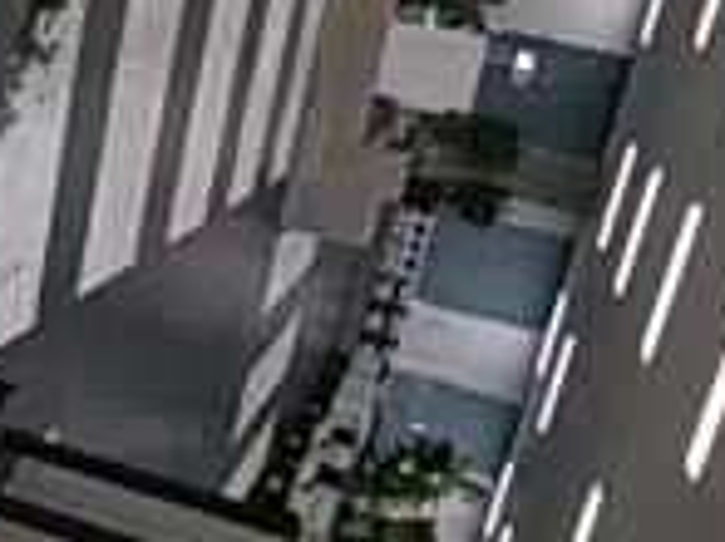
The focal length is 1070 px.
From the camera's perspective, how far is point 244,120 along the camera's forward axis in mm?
5042

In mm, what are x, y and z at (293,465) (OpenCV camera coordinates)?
(-643, 1760, 9748)

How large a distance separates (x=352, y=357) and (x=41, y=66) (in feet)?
38.30

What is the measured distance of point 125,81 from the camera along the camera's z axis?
3.23 m

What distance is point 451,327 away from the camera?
15.51 meters

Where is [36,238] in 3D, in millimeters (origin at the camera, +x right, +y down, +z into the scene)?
(-891, -91, 2849)

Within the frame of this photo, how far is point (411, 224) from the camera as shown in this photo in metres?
15.50

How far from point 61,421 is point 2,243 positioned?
1.03m

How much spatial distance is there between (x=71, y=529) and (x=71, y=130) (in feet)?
3.65

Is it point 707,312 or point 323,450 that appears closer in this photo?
point 707,312

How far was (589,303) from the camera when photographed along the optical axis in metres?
12.52

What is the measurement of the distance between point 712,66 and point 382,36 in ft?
10.50

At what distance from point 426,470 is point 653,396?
290.1 cm

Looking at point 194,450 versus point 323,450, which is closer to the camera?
point 194,450

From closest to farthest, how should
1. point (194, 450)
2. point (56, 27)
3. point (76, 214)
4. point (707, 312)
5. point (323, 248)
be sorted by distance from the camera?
point (56, 27) → point (76, 214) → point (194, 450) → point (707, 312) → point (323, 248)

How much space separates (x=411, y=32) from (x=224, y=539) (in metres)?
6.14

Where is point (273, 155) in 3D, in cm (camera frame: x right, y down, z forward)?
(-50.8, -64.4, 602.2)

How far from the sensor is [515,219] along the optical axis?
15.29 metres

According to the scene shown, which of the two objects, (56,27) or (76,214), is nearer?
(56,27)

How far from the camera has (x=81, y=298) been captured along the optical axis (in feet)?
10.95

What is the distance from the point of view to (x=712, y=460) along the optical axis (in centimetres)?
632.2

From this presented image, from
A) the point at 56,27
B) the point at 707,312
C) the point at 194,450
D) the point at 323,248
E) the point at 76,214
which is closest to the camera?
the point at 56,27

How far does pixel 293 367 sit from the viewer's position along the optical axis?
958.5 centimetres
